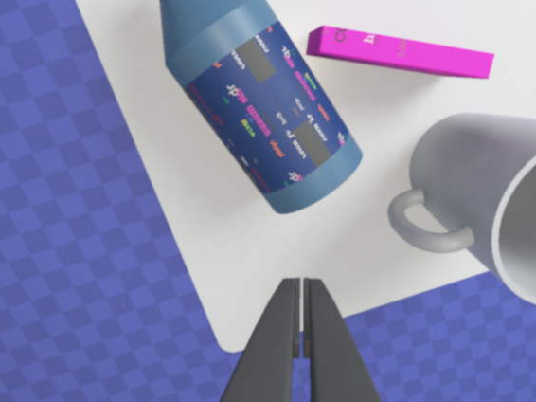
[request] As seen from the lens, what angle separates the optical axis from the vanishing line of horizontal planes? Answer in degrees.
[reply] 71 degrees
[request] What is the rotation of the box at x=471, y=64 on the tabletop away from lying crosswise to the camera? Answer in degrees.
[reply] 7 degrees
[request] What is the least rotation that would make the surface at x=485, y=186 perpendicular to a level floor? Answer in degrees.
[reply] 1 degree
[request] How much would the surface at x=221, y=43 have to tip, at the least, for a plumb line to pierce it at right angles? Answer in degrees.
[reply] 0 degrees
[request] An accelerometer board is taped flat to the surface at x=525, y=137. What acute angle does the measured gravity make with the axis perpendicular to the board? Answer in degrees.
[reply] 89 degrees
